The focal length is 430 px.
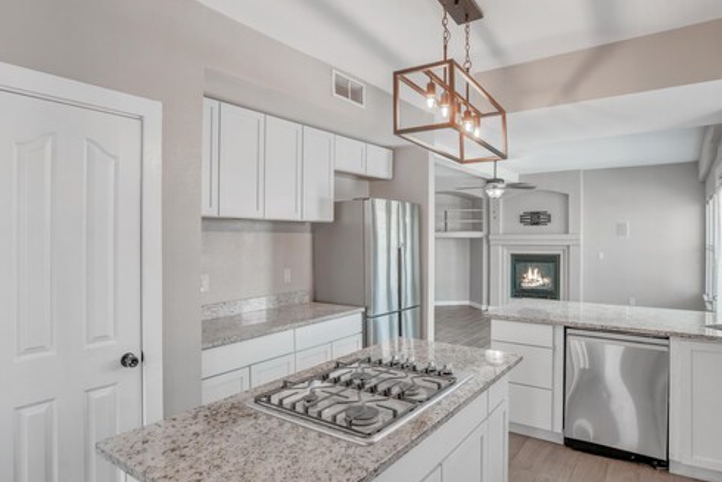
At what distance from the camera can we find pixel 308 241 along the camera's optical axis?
3.95 metres

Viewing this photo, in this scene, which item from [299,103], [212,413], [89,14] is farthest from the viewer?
[299,103]

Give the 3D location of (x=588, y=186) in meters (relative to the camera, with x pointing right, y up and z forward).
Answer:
(4.09, 0.98, 7.53)

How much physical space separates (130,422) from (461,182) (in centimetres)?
720

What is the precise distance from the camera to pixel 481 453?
69.4 inches

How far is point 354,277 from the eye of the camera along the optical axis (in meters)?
3.69

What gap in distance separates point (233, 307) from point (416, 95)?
223cm

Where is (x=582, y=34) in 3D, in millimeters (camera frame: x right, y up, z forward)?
(1395, 1294, 2632)

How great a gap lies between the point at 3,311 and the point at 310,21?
6.62 ft

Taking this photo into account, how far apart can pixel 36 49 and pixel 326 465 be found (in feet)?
6.27

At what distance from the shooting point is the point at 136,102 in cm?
209

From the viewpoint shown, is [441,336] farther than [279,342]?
Yes

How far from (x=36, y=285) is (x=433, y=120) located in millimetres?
3198

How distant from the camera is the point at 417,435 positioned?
123 cm

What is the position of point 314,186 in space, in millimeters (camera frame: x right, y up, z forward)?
(-359, 434, 3467)

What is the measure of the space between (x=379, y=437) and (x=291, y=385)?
1.80ft

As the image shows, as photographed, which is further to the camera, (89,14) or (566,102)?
(566,102)

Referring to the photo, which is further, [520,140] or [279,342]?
[520,140]

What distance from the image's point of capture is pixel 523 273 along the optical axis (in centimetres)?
835

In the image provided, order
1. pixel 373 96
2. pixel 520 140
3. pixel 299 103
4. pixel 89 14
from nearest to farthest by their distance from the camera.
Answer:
pixel 89 14, pixel 299 103, pixel 373 96, pixel 520 140

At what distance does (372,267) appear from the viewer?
3608 millimetres

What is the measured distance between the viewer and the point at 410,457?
1.28 m

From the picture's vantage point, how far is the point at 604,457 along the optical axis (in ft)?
9.34
